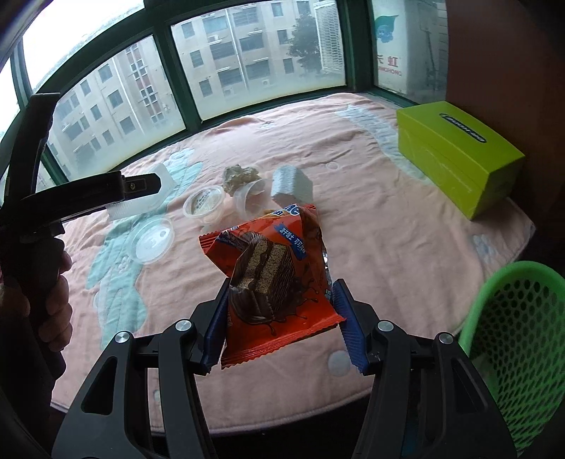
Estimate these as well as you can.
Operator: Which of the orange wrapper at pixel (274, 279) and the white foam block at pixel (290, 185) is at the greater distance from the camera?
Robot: white foam block
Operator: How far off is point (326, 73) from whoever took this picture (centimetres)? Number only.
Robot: 64.3
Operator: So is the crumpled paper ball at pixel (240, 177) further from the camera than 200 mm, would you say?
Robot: yes
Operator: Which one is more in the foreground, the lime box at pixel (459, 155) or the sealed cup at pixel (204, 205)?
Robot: lime box
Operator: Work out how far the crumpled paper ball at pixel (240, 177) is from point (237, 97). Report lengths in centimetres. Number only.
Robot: 49.1
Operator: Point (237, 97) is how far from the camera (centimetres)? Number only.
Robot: 62.1
